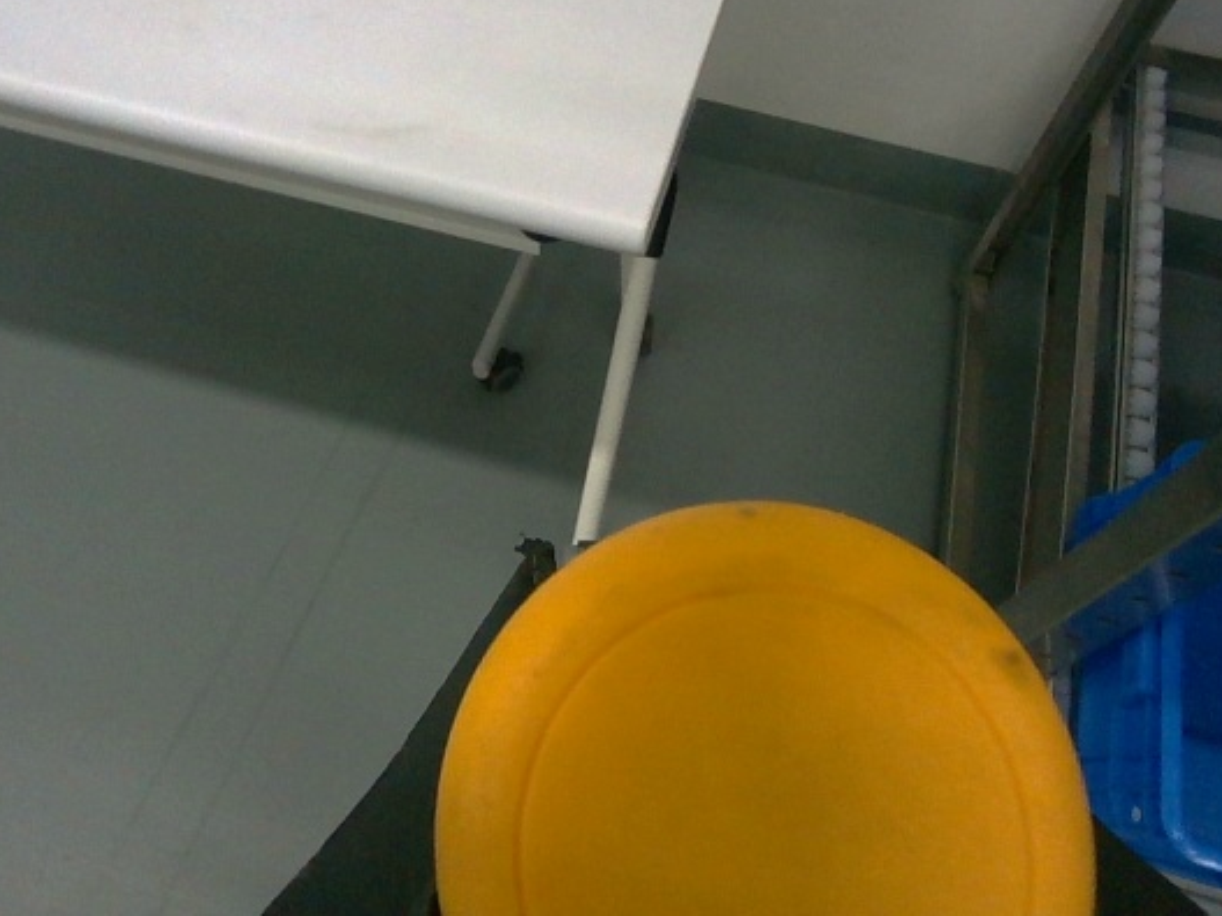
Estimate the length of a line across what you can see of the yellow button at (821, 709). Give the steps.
Physical size ~ 4.2 cm
Edge pixels: (462, 709), (1053, 709)
Apparent size = 1053 - 462 = 591 px
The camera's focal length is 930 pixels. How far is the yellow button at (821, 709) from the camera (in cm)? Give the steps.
Depth = focal length * physical size / apparent size = 930 * 4.2 / 591 = 6.6 cm
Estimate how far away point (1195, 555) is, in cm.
60.7
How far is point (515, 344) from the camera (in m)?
1.279
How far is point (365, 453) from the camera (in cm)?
118.3
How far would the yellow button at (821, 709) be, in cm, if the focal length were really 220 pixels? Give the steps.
Depth = focal length * physical size / apparent size = 220 * 4.2 / 591 = 1.6 cm
